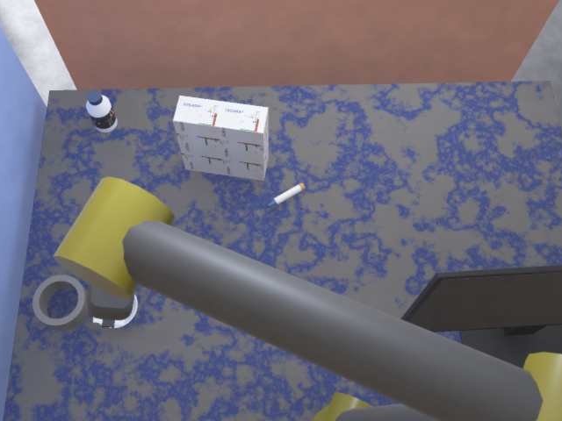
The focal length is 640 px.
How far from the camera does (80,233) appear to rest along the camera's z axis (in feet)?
1.960

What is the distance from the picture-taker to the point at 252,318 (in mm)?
553

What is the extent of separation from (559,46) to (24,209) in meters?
1.904

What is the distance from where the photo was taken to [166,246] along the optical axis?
1.927 ft

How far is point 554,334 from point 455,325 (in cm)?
28.5

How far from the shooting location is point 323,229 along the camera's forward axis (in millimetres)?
1337

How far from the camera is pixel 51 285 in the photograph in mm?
1236

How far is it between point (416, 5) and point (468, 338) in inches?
29.68

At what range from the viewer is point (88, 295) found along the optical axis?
28.48 inches

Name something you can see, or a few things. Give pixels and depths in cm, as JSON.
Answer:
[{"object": "bottle", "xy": [101, 111], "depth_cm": 135.2}, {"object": "marker", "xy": [286, 195], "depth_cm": 135.1}, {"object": "box", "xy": [222, 137], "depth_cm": 123.2}]

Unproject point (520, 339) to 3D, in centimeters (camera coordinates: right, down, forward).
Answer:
(46.0, 24.9, 124.2)

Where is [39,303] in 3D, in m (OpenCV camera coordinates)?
(-0.468, 0.180, 1.218)

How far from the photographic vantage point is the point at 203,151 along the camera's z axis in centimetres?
129.7

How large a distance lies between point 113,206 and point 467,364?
1.134 feet

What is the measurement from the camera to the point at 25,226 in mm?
1396
